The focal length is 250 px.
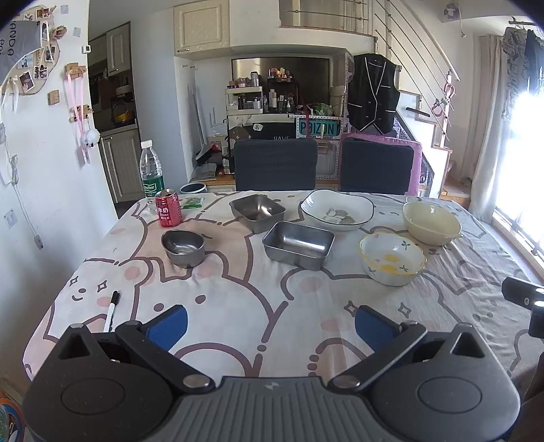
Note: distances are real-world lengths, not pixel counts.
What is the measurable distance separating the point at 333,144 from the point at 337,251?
1887mm

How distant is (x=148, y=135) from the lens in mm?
2033

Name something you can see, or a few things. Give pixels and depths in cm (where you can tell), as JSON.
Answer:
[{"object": "marker pen", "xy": [111, 310], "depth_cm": 40.0}, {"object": "red drink can", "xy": [168, 213], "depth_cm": 63.8}, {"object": "table", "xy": [238, 306], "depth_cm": 39.5}, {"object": "white black-rimmed plate", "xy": [337, 210]}, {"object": "cream bowl", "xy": [431, 223]}, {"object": "small round steel bowl", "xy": [184, 247]}]

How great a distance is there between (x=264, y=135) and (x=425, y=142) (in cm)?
156.9

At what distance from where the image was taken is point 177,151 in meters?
2.139

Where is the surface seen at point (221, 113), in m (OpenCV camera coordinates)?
(-0.522, -1.430, 2.401)

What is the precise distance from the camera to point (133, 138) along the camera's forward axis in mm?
2051

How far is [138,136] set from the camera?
6.696 feet

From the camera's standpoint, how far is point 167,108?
1.890m

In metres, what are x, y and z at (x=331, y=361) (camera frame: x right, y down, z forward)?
(0.072, 0.135, 0.275)

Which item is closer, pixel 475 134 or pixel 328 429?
pixel 328 429

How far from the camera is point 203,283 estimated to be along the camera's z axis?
45.0 centimetres

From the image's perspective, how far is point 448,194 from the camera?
227.5 centimetres

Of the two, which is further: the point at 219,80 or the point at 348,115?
the point at 219,80

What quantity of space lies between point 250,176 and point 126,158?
178.8 centimetres

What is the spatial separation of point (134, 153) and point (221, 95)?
42.34 inches

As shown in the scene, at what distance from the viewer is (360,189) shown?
1.268 metres

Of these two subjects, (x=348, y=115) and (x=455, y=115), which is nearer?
(x=348, y=115)
